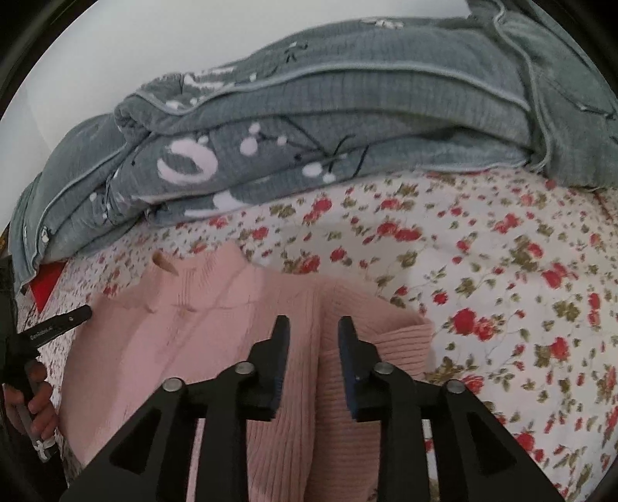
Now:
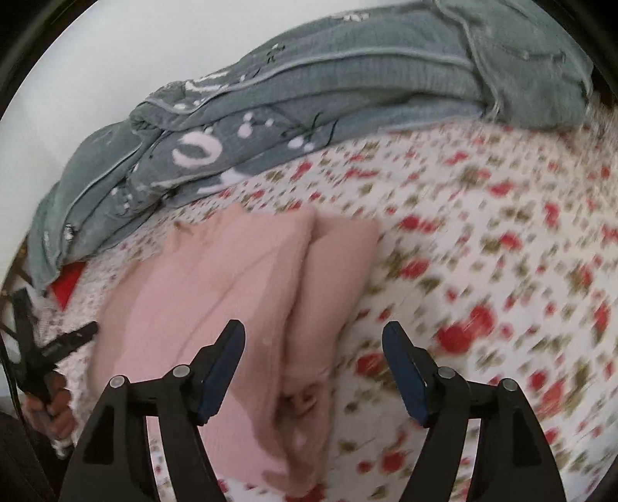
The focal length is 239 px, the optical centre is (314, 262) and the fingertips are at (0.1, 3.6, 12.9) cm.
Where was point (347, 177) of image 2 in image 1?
[382, 233]
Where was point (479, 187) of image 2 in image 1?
[534, 270]
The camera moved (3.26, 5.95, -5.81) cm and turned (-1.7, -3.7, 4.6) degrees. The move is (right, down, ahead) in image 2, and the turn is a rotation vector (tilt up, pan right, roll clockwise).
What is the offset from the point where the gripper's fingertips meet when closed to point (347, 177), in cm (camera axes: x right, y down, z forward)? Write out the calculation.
In image 1: (382, 233)
Lens distortion: small
Corrected for the turn = (382, 233) rotated by (1.7, 3.7, -4.6) degrees = (396, 219)
Shift in x = 396 - 347 = 49 px
Pixels from centre = 396 - 314 = 82 px
Depth = (focal length · move right - pixels from centre · move ahead) / shift = (239 · 3.26 - 82 · (-5.81)) / 49 = (779.14 - (-476.42)) / 49 = 1255.56 / 49 = 25.6 cm
Right of the camera ≈ 3.8 cm
Down from the camera ≈ -9.7 cm
Offset = (right, down, depth) - fingertips = (3.8, -9.7, 25.6) - (0.1, 3.6, 12.9) = (3.7, -13.3, 12.7) cm
If I closed now, would that point be between the fingertips? no
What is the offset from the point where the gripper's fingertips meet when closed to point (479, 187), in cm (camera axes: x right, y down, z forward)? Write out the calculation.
In image 1: (534, 270)
Lens distortion: too large to triangulate
Estimated depth ≈ 18.0 cm
Right of the camera ≈ 15.9 cm
Down from the camera ≈ -7.2 cm
Offset = (right, down, depth) - fingertips = (15.9, -7.2, 18.0) - (0.1, 3.6, 12.9) = (15.8, -10.8, 5.1) cm
If I closed now, would that point be between the fingertips? no
